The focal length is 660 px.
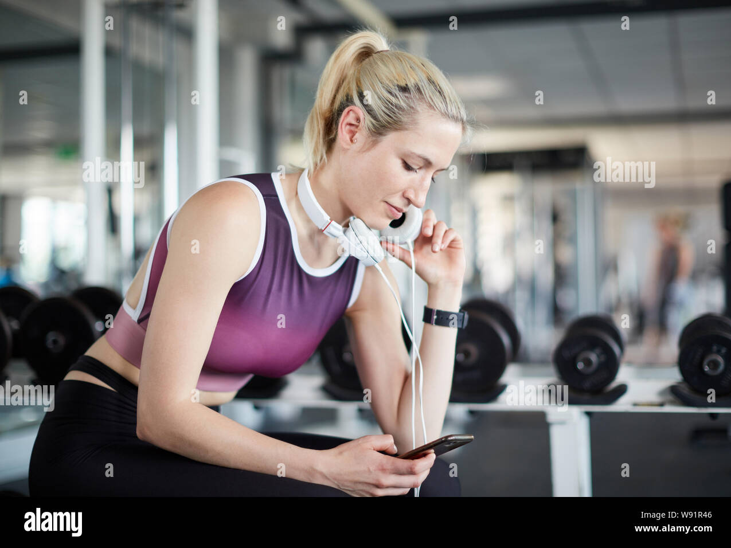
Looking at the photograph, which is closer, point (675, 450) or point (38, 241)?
point (675, 450)

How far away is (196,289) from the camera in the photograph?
0.95 meters

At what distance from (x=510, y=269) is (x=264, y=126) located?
10.7ft

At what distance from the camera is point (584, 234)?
656 cm

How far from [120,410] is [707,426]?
392 centimetres

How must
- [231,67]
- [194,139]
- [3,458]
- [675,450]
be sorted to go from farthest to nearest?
1. [231,67]
2. [675,450]
3. [194,139]
4. [3,458]

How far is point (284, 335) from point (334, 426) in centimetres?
277

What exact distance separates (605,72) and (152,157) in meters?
4.03

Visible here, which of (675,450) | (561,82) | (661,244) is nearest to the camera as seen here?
(675,450)

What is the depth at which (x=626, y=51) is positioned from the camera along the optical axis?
528 cm

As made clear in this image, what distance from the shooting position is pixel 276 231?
107cm

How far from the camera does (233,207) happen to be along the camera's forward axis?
1.01 metres

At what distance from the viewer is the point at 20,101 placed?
5088 millimetres

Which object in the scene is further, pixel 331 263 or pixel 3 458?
pixel 3 458

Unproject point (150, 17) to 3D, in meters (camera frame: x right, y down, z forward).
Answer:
(-1.06, -1.26, 3.25)

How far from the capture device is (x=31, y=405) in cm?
189

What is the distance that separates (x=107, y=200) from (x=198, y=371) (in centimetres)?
231

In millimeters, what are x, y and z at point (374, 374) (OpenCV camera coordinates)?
(18, 194, 1282)

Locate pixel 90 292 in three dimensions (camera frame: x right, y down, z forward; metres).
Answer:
(-0.95, 0.06, 2.29)

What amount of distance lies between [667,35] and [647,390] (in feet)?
13.2

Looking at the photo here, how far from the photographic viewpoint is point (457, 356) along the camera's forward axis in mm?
1897

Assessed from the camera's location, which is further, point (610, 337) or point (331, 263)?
point (610, 337)

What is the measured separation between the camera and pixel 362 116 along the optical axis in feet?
3.51
